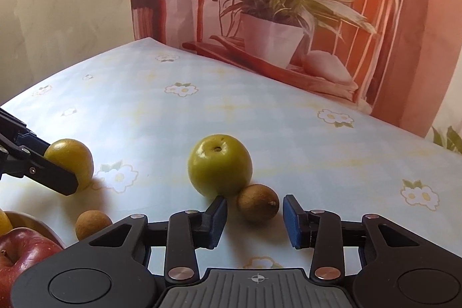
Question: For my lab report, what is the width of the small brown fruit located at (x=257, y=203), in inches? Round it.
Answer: That'd be about 1 in.

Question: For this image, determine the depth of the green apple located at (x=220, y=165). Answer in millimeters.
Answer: About 163 mm from the camera.

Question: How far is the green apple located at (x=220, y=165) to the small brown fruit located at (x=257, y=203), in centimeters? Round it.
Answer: 3 cm or so.

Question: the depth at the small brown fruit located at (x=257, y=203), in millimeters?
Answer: 158 mm or so.

